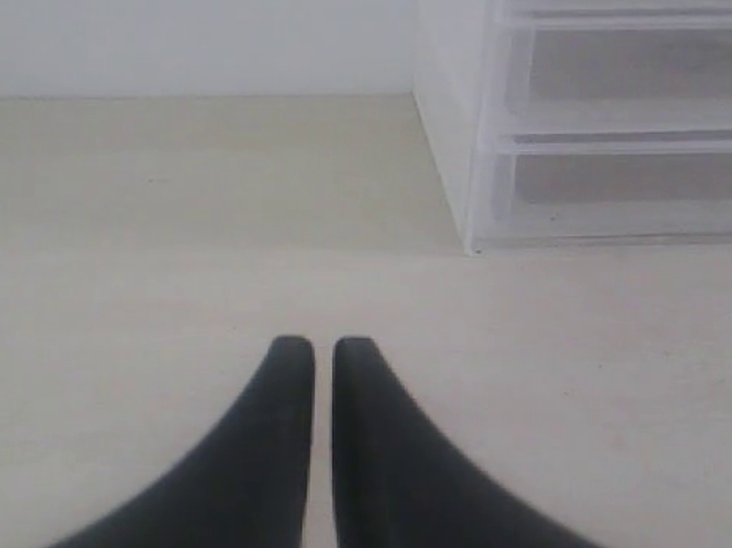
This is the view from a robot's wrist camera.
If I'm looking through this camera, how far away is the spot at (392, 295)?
18.2 inches

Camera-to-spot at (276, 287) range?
18.3 inches

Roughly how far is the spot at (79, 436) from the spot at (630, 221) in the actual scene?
13.6 inches

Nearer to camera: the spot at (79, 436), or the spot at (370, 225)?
the spot at (79, 436)

